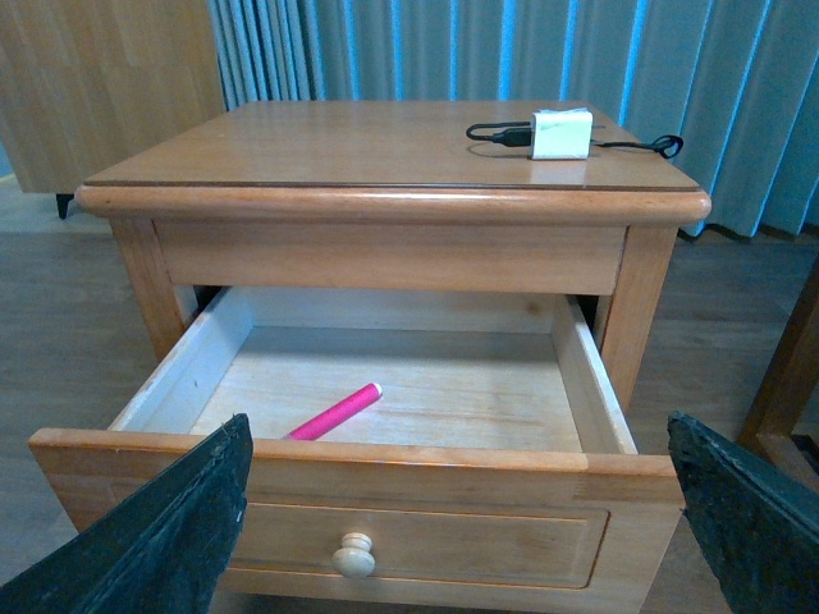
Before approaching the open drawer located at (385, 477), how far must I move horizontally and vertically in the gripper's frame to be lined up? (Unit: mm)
left 22 / down 145
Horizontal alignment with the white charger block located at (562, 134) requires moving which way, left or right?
right
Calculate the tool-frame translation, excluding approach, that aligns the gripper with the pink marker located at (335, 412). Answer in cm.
left 7.3 / down 22.4
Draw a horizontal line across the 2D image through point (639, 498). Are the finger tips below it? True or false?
False
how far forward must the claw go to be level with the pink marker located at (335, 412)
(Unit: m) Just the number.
0.261
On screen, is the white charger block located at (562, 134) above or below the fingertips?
Above
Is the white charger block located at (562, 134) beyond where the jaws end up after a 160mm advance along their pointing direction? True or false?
True
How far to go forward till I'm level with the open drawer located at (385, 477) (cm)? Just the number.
11.7
